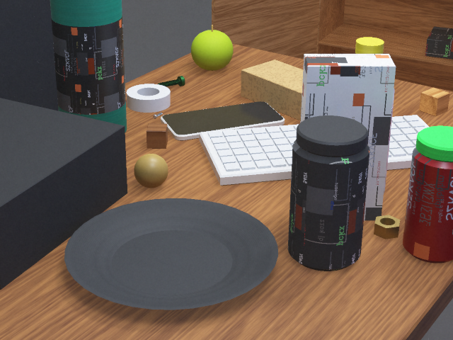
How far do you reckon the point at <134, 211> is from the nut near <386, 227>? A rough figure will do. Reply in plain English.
Straight line: 0.27 m.
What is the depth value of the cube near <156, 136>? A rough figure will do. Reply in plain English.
Maybe 1.16 m.
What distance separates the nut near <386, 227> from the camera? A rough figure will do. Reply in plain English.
Roughly 0.96 m from the viewpoint.
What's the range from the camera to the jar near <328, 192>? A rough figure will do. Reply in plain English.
It's 0.86 m away.
